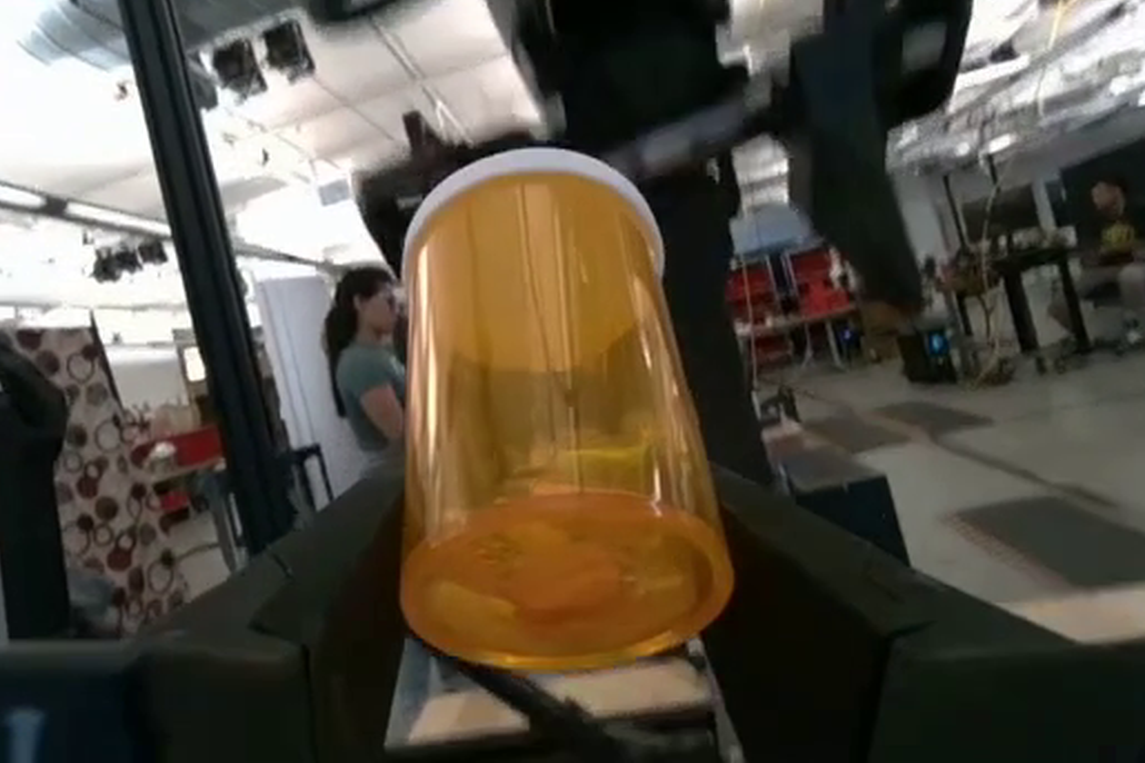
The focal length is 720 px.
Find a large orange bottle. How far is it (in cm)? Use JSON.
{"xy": [565, 577], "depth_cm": 8.9}
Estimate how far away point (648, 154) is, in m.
0.22
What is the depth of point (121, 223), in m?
3.81
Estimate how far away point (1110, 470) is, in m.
3.13
